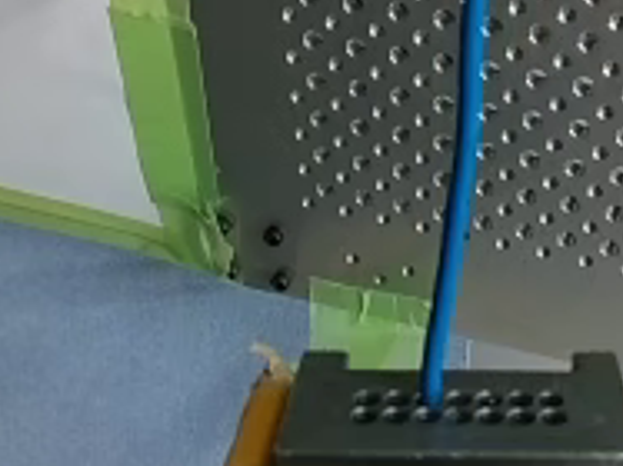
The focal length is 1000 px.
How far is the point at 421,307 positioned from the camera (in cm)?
51.5

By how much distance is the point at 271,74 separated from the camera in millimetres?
463

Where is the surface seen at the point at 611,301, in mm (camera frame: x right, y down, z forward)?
(141, 32, 460)

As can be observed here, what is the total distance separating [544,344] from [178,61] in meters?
0.224

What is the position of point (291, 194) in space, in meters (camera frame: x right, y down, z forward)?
(-0.010, -0.019, 0.503)

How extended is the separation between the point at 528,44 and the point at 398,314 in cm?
17.7

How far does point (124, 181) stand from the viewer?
55.2 centimetres

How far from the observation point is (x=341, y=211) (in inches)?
19.58

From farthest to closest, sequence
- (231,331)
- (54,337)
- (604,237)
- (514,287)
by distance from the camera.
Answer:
1. (54,337)
2. (231,331)
3. (514,287)
4. (604,237)

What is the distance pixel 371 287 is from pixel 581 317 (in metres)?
0.111

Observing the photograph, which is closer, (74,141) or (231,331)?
(74,141)

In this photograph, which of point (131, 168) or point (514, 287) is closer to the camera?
point (514, 287)

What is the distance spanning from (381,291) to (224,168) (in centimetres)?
10.1

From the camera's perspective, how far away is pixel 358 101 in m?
0.452

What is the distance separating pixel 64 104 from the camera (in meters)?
0.534

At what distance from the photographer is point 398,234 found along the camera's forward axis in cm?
49.1

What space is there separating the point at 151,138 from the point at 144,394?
9.04 inches

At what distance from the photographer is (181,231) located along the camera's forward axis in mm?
557

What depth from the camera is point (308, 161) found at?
1.594 ft

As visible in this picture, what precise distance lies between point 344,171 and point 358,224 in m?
0.031

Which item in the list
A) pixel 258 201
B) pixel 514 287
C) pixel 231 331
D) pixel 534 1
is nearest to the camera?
pixel 534 1

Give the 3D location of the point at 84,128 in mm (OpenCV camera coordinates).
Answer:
(-115, -53, 538)

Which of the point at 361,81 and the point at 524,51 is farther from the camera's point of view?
the point at 361,81
